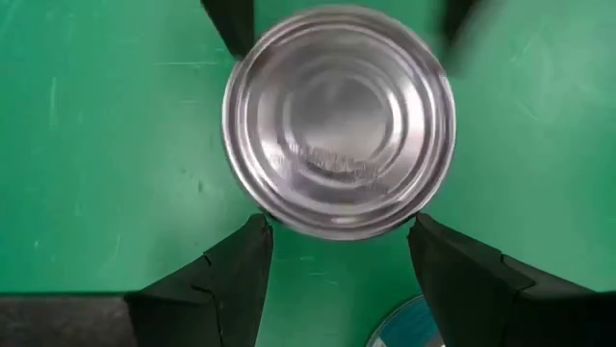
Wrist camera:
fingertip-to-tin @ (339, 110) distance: 4.6 cm.
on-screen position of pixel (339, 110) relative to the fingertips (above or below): Above.
